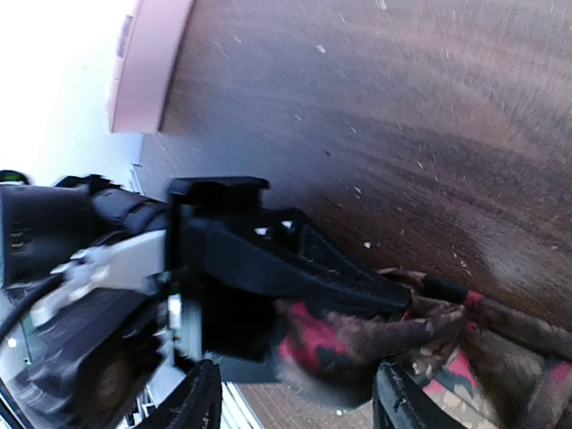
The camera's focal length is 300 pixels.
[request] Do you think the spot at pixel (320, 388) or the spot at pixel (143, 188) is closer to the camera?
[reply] the spot at pixel (320, 388)
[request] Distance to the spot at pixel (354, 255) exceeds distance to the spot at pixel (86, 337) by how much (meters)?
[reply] approximately 0.086 meters
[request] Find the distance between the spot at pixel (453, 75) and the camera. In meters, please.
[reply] approximately 0.103 meters
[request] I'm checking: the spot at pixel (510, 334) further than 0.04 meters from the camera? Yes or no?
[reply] yes
